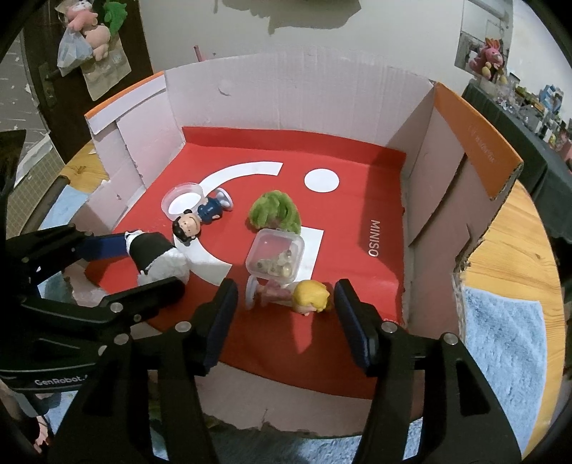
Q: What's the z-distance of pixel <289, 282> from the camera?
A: Approx. 0.129m.
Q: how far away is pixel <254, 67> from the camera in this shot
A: Approx. 0.162m.
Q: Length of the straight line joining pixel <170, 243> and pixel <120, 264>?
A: Approx. 0.065m.
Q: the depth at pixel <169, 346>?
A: Approx. 0.062m.
